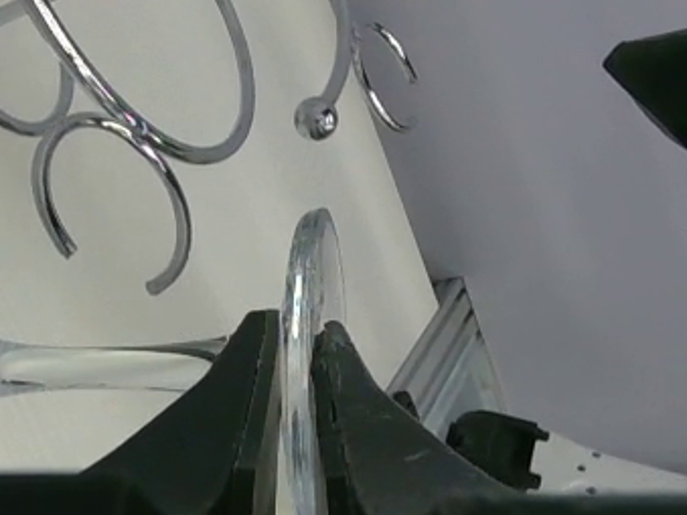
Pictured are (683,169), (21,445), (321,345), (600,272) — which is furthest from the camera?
(600,272)

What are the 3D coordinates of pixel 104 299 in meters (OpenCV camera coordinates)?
(-0.149, 0.026, 0.484)

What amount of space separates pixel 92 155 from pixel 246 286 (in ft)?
0.55

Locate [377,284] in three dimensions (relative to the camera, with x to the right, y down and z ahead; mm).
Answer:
(33, 27, 788)

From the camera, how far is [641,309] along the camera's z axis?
0.88m

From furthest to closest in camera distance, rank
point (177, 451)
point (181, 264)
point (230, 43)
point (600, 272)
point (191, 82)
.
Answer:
point (600, 272), point (230, 43), point (191, 82), point (181, 264), point (177, 451)

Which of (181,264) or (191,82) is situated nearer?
(181,264)

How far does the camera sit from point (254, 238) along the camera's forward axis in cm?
62.6

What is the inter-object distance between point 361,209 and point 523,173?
7.74 inches

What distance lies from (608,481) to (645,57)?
369 millimetres

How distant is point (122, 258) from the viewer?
19.79 inches

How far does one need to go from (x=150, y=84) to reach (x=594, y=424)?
0.69 m

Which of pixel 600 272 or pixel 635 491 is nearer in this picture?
pixel 635 491

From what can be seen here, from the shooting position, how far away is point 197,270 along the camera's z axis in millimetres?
564

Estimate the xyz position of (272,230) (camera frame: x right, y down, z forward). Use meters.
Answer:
(-0.059, -0.023, 0.649)

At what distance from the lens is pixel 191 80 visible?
58.8cm

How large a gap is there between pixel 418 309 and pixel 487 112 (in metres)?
0.22

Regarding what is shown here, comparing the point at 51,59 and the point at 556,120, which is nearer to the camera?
the point at 51,59

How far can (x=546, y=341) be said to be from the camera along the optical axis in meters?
0.95

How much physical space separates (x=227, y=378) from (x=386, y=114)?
0.77 metres

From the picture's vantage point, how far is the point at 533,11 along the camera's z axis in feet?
2.56

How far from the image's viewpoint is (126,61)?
1.745ft

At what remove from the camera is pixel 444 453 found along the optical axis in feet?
0.28
